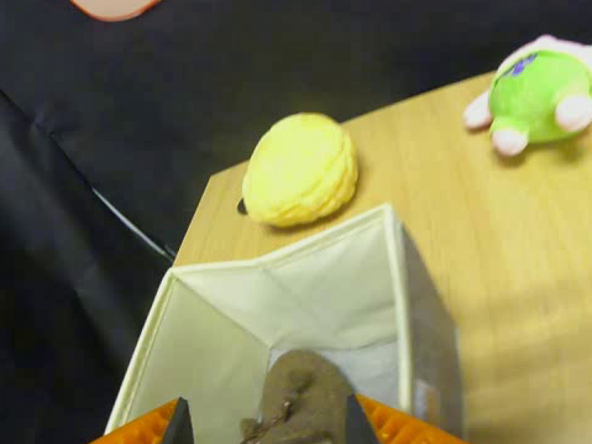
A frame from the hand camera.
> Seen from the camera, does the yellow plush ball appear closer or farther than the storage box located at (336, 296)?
farther
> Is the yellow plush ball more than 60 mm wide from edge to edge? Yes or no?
yes
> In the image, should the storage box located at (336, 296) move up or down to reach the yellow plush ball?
up
